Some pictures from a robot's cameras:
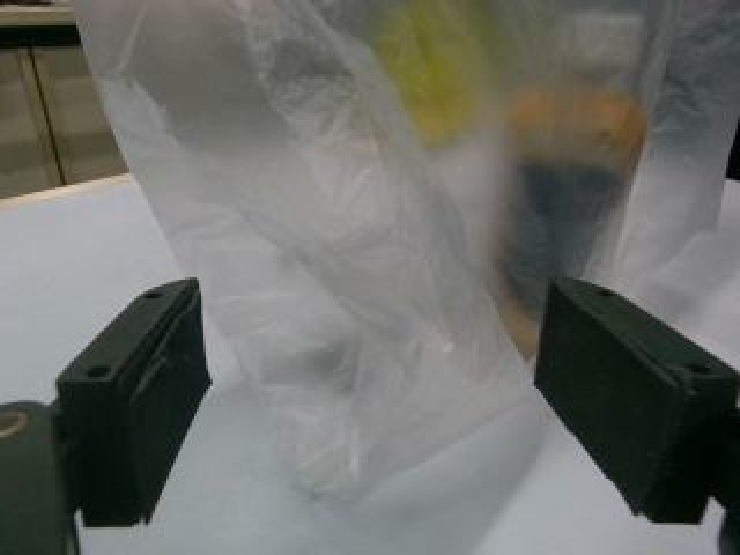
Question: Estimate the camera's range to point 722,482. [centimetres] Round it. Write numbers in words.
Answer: seven centimetres

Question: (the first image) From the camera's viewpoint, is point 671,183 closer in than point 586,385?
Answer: no

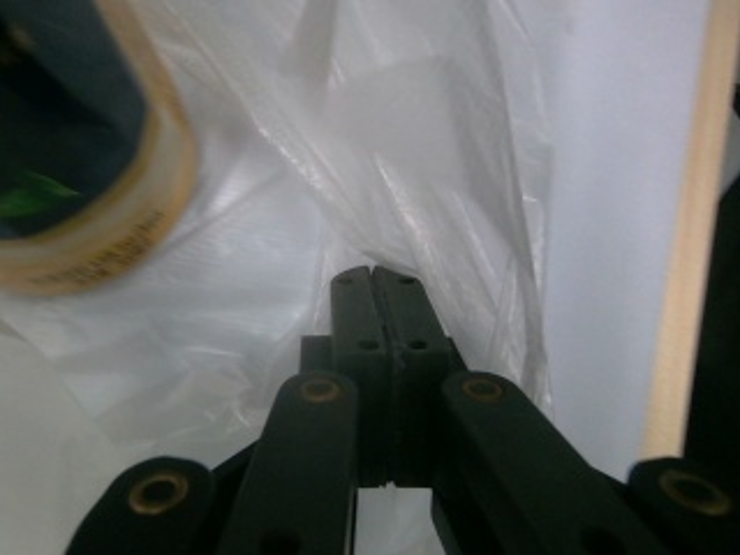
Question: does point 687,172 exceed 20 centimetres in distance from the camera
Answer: no

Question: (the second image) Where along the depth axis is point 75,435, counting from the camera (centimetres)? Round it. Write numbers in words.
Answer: twelve centimetres

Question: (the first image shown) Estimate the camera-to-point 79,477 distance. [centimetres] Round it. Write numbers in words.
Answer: six centimetres

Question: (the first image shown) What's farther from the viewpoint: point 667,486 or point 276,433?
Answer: point 276,433

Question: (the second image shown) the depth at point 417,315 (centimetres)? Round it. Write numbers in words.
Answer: nine centimetres

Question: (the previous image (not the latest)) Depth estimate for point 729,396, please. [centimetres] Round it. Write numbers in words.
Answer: seven centimetres

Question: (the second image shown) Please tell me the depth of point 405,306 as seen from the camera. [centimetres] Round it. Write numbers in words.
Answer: ten centimetres

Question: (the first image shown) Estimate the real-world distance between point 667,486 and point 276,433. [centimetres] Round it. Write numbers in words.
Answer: seventeen centimetres

